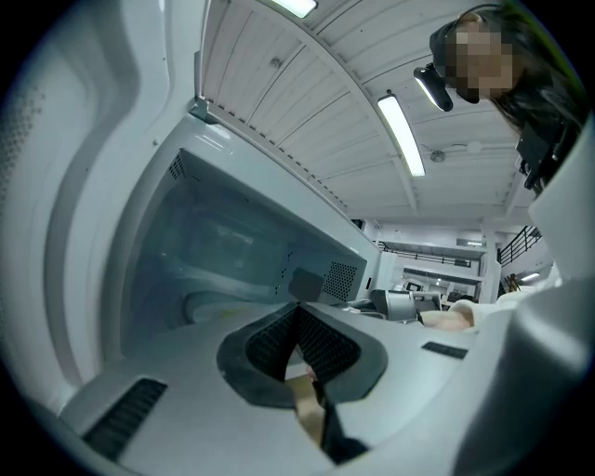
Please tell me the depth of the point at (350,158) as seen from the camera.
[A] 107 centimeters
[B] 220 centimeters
[B]
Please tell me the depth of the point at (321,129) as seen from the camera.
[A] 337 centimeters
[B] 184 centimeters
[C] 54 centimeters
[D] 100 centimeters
[B]
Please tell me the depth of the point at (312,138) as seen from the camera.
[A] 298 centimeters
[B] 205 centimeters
[B]
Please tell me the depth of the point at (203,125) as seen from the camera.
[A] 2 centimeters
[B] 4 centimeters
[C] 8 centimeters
[C]
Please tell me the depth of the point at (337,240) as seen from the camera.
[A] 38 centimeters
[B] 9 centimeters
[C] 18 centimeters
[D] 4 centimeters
[C]
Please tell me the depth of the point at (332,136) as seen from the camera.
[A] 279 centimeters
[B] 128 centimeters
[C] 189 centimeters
[C]
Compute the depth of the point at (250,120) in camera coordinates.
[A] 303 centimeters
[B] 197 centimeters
[B]
